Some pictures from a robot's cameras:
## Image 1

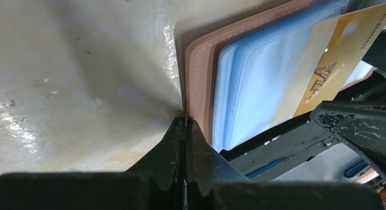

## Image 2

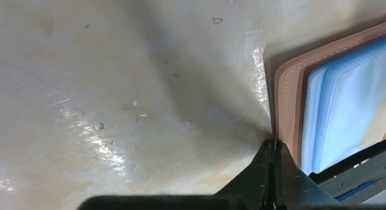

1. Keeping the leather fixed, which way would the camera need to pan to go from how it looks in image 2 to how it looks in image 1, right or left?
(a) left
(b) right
b
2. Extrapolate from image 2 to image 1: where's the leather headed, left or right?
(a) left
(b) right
a
